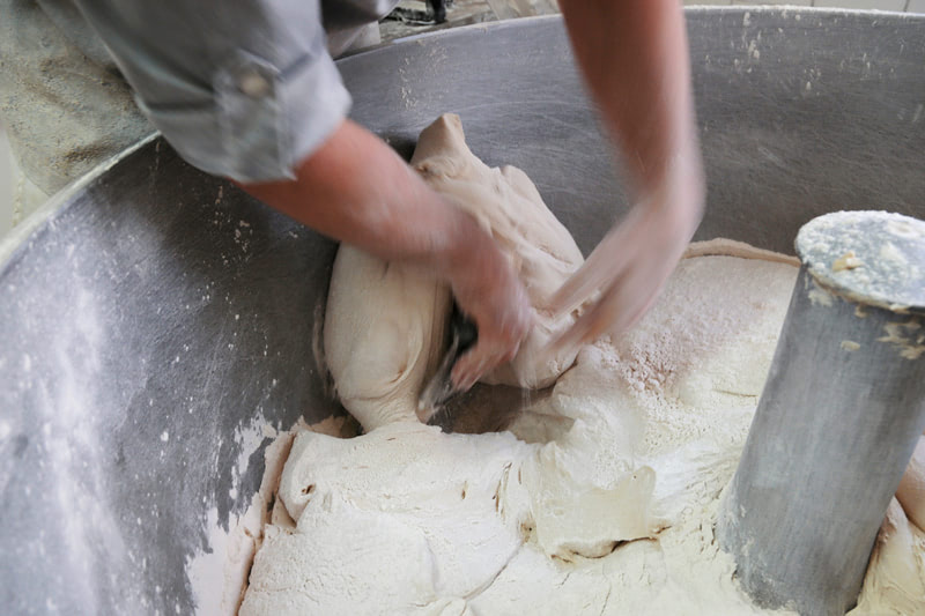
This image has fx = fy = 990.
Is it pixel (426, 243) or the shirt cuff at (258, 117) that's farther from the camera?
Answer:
pixel (426, 243)
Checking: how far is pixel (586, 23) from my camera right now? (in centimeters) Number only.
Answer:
121.4
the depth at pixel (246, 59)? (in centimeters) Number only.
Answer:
87.3
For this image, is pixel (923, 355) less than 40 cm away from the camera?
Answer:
no
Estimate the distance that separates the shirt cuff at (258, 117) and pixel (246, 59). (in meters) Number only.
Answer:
0.051
